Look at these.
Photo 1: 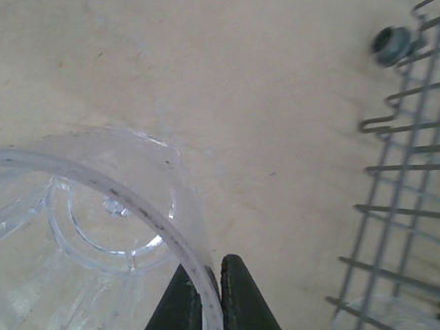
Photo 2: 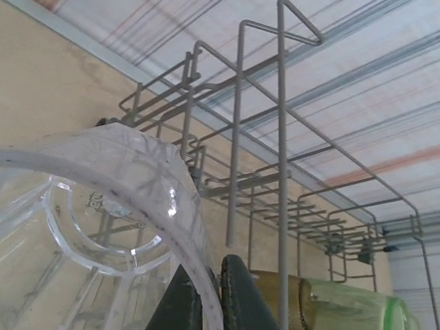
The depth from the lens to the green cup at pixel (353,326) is forty-two centimetres.
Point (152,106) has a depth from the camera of fifty centimetres.
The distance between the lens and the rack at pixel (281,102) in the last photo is twenty-four centimetres.
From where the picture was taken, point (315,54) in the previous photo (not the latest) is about thirty-three centimetres away.
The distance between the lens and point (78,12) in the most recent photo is forty-four centimetres.
